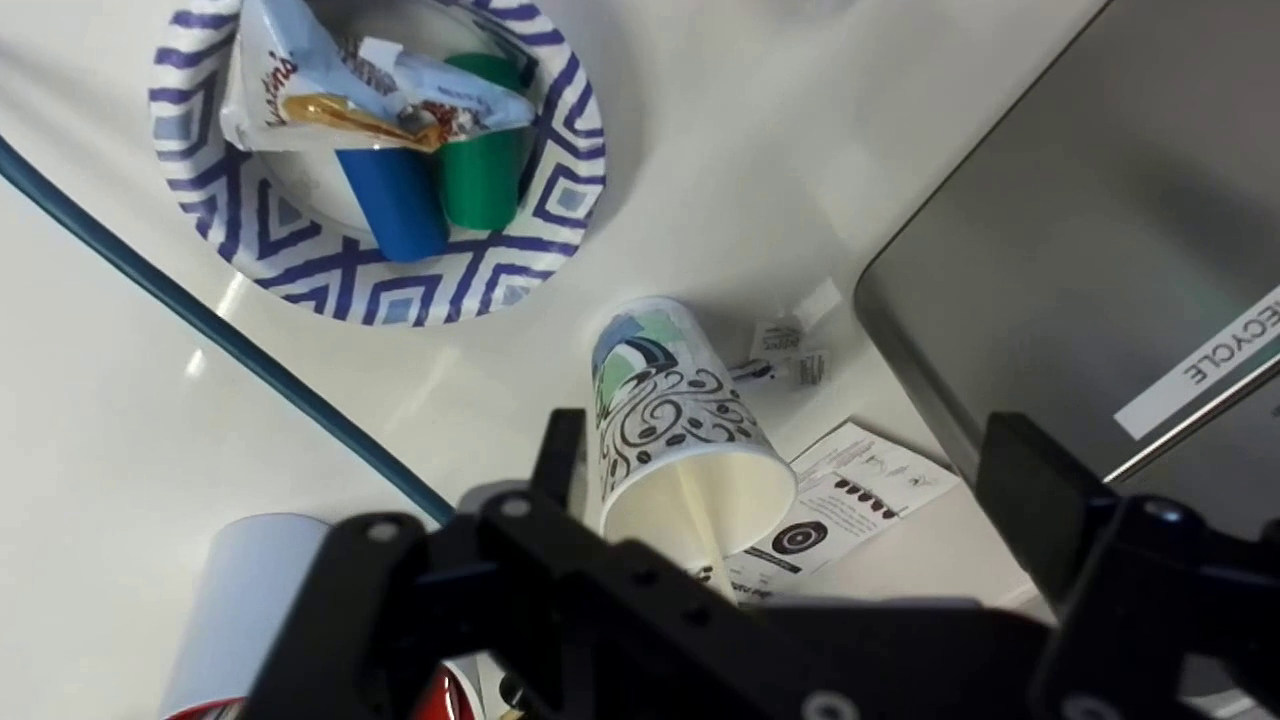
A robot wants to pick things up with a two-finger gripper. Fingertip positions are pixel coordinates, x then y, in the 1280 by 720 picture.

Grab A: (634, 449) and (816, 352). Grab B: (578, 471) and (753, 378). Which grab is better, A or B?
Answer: B

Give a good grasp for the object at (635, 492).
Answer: [[596, 492], [786, 429]]

